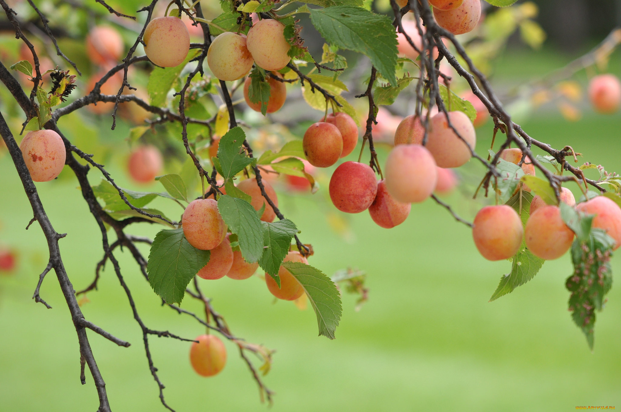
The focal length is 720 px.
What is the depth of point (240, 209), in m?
0.450
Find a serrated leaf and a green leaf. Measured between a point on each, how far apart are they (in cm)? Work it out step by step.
Serrated leaf: pixel (360, 34), depth: about 43.1 cm
Green leaf: pixel (589, 280), depth: about 38.0 cm
Difference in the image plane: about 18.5 cm
Depth difference = 43.1 - 38.0 = 5.1 cm
Total distance = sqrt(difference in the image plane^2 + depth difference^2) = sqrt(18.5^2 + 5.1^2) = 19.2 cm
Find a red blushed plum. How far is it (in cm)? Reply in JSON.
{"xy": [410, 173], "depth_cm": 35.9}
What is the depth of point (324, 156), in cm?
52.2
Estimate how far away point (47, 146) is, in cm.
47.0
